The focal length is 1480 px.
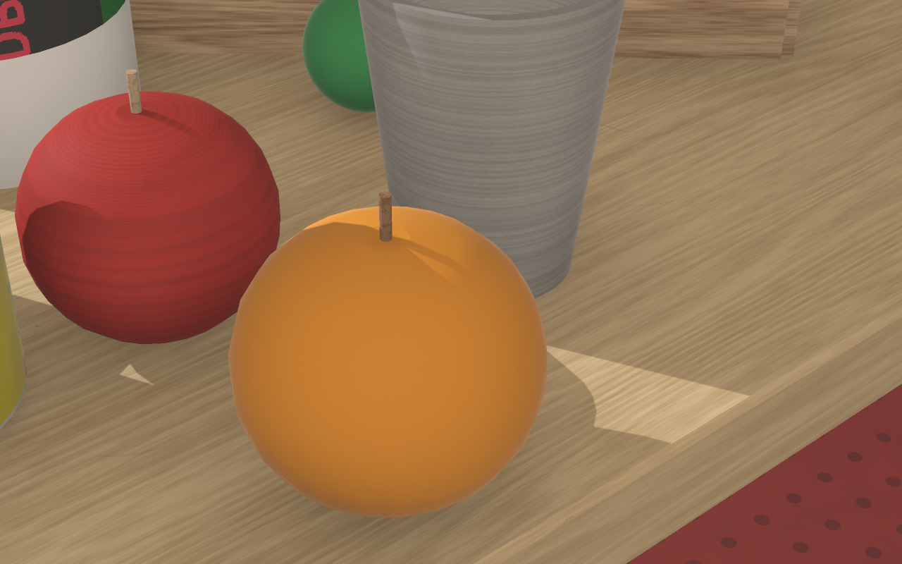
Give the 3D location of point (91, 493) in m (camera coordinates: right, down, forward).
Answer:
(-0.079, 0.046, 0.324)

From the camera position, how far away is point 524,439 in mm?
306

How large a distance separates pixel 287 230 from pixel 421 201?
5.9cm

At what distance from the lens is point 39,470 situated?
32.9 centimetres

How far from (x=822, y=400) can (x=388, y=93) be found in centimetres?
13.4

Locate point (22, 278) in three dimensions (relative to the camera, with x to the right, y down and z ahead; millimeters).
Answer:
(-113, -1, 391)

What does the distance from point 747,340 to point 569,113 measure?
7.4cm

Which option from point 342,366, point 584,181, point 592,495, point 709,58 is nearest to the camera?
point 342,366

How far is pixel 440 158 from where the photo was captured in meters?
0.35

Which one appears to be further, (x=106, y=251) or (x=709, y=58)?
(x=709, y=58)

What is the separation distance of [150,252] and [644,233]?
144 millimetres

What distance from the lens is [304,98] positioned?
1.555ft

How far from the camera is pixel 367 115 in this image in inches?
18.29

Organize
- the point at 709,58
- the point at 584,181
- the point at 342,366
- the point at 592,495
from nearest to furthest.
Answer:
the point at 342,366 < the point at 592,495 < the point at 584,181 < the point at 709,58

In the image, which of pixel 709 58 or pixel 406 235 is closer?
pixel 406 235

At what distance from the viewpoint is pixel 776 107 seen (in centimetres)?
47.1

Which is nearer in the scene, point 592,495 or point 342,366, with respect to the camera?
point 342,366

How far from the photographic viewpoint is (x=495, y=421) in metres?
0.29

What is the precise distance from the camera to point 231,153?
34.5 centimetres

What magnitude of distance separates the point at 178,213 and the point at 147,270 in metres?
0.01

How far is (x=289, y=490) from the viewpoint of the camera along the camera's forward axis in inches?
12.78

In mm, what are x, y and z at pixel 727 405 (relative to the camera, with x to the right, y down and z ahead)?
(65, 29, 349)
